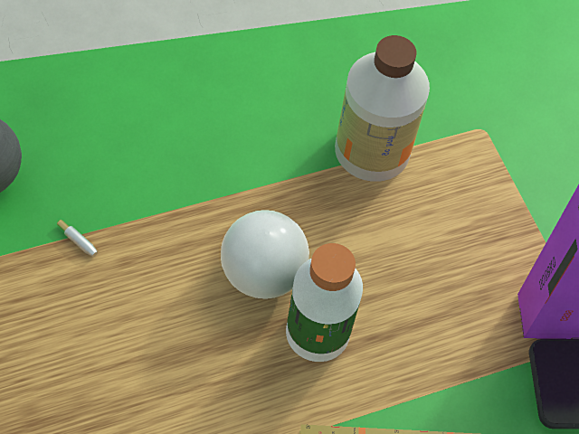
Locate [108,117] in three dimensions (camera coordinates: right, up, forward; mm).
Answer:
(-152, 83, 933)

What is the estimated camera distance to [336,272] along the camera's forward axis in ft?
2.450

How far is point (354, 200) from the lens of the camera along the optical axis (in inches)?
35.79

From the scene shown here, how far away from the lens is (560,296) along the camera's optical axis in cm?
79.4

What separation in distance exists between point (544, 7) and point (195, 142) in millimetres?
355

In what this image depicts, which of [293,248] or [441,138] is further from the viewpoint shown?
[441,138]

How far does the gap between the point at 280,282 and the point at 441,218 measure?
16.5 cm

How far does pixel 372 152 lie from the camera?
0.884 meters

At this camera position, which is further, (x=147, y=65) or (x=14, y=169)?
(x=147, y=65)

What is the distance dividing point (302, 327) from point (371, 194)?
0.163m

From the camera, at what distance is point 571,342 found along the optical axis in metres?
0.849

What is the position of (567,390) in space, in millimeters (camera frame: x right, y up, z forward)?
(207, -129, 829)

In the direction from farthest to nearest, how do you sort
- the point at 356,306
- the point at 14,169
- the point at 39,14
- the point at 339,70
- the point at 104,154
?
1. the point at 39,14
2. the point at 339,70
3. the point at 104,154
4. the point at 14,169
5. the point at 356,306

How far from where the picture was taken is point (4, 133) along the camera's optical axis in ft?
2.789

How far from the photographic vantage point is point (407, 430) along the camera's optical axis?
79.7 centimetres

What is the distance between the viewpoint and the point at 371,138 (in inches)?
34.21

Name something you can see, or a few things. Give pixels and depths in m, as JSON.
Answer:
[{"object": "bottle", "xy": [324, 304], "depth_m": 0.762}]

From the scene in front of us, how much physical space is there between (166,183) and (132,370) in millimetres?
163
